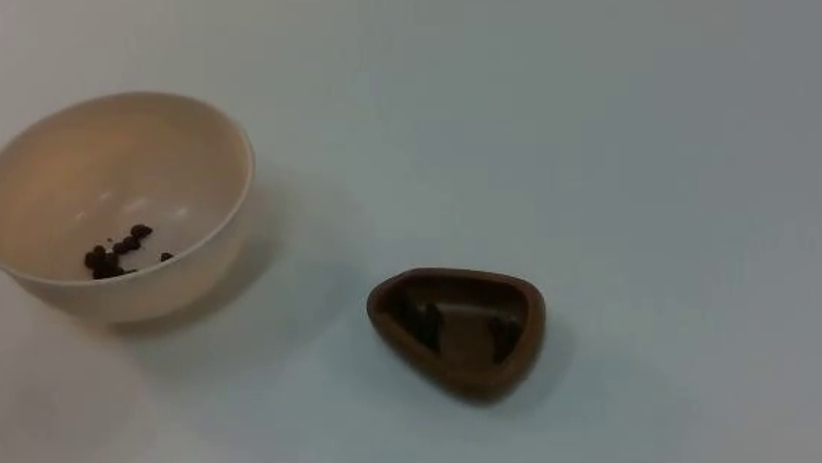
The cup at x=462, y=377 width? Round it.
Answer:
9 cm.
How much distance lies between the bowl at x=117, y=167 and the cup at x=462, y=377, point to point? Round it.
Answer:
25 cm.
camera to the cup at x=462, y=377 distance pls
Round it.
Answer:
44 cm.
